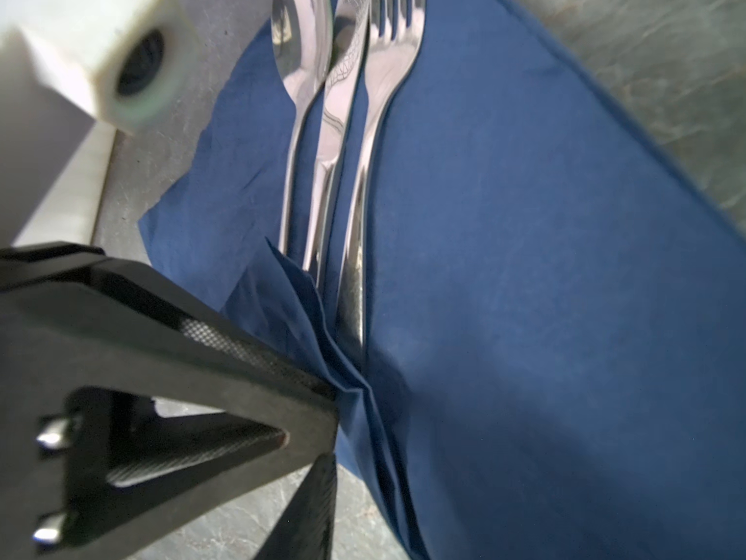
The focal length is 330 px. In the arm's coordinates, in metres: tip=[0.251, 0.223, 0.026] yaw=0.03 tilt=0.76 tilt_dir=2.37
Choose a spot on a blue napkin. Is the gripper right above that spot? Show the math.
Blue napkin: pixel (596, 412)
Spot straight below the gripper: (404, 455)
Offset right in the image ≈ 0.052 m
Offset up in the image ≈ 0.020 m
Image right, in the arm's axes = (cos(yaw), sin(yaw)) = (cos(0.03), sin(0.03)) = (1.000, 0.030)
Image up, in the arm's axes = (-sin(yaw), cos(yaw)) = (-0.030, 1.000)
Move = offset right × image right + offset up × image up = 0.052 × (1.000, 0.030) + 0.020 × (-0.030, 1.000) = (0.051, 0.022) m
New position = tip + move = (0.251, 0.223) + (0.051, 0.022) = (0.302, 0.245) m
Distance to move = √(0.051² + 0.022²) = 0.056 m
Lined up (within 0.02 m)? 0.056 ≥ 0.02, so no
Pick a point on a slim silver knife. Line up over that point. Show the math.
Slim silver knife: pixel (355, 38)
Spot straight below the gripper: (404, 455)
Offset right in the image ≈ -0.020 m
Offset up in the image ≈ 0.137 m
Image right, in the arm's axes = (cos(yaw), sin(yaw)) = (cos(0.03), sin(0.03)) = (1.000, 0.030)
Image up, in the arm's axes = (-sin(yaw), cos(yaw)) = (-0.030, 1.000)
Move = offset right × image right + offset up × image up = -0.020 × (1.000, 0.030) + 0.137 × (-0.030, 1.000) = (-0.024, 0.136) m
New position = tip + move = (0.251, 0.223) + (-0.024, 0.136) = (0.227, 0.359) m
Distance to move = √((-0.024)² + 0.136²) = 0.138 m
Lined up already (within 0.02 m)? 0.138 ≥ 0.02, so no
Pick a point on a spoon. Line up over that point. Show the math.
Spoon: pixel (299, 70)
Spot straight below the gripper: (404, 455)
Offset right in the image ≈ -0.047 m
Offset up in the image ≈ 0.133 m
Image right, in the arm's axes = (cos(yaw), sin(yaw)) = (cos(0.03), sin(0.03)) = (1.000, 0.030)
Image up, in the arm's axes = (-sin(yaw), cos(yaw)) = (-0.030, 1.000)
Move = offset right × image right + offset up × image up = -0.047 × (1.000, 0.030) + 0.133 × (-0.030, 1.000) = (-0.051, 0.132) m
New position = tip + move = (0.251, 0.223) + (-0.051, 0.132) = (0.200, 0.355) m
Distance to move = √((-0.051)² + 0.132²) = 0.142 m
Lined up already (within 0.02 m)? 0.142 ≥ 0.02, so no
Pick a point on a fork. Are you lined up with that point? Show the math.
Fork: pixel (390, 50)
Spot straight below the gripper: (404, 455)
Offset right in the image ≈ -0.004 m
Offset up in the image ≈ 0.125 m
Image right, in the arm's axes = (cos(yaw), sin(yaw)) = (cos(0.03), sin(0.03)) = (1.000, 0.030)
Image up, in the arm's axes = (-sin(yaw), cos(yaw)) = (-0.030, 1.000)
Move = offset right × image right + offset up × image up = -0.004 × (1.000, 0.030) + 0.125 × (-0.030, 1.000) = (-0.008, 0.125) m
New position = tip + move = (0.251, 0.223) + (-0.008, 0.125) = (0.243, 0.348) m
Distance to move = √((-0.008)² + 0.125²) = 0.125 m
Lined up (within 0.02 m)? 0.125 ≥ 0.02, so no
